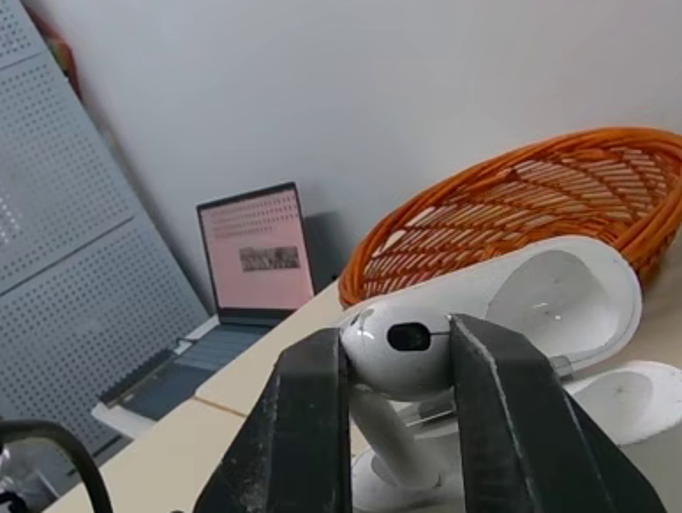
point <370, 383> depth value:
0.10 m
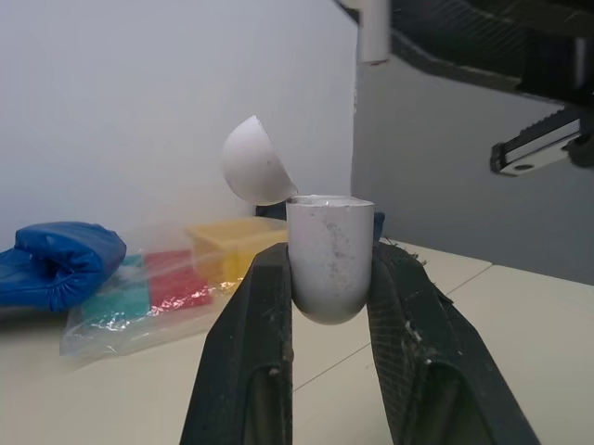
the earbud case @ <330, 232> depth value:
0.08 m
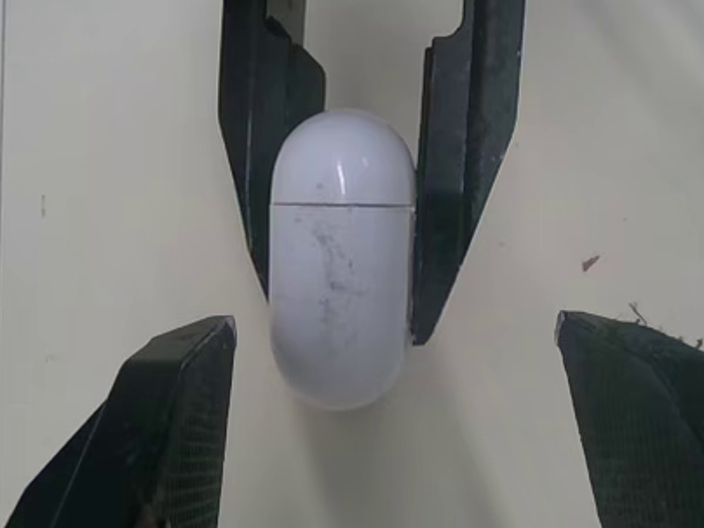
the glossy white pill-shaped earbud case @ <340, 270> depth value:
0.10 m
